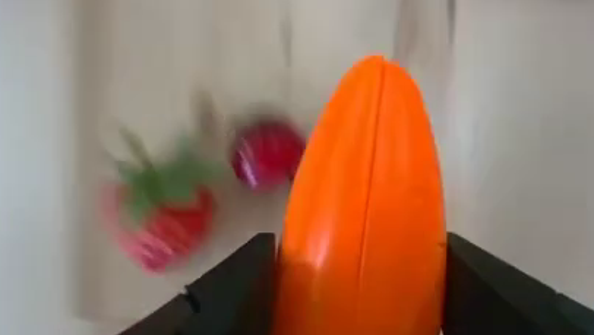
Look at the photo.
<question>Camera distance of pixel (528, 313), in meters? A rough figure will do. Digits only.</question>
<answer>0.07</answer>
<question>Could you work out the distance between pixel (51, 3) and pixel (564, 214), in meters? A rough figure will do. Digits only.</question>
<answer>0.20</answer>
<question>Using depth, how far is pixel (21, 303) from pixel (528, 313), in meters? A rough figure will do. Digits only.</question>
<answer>0.18</answer>
